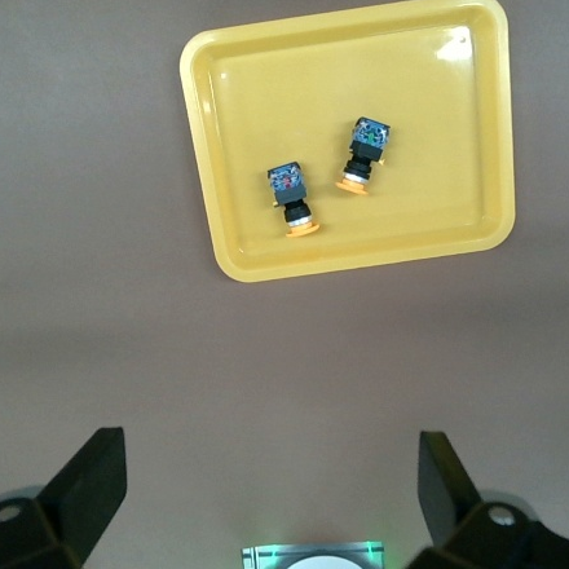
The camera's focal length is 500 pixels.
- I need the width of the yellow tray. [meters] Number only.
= 0.331
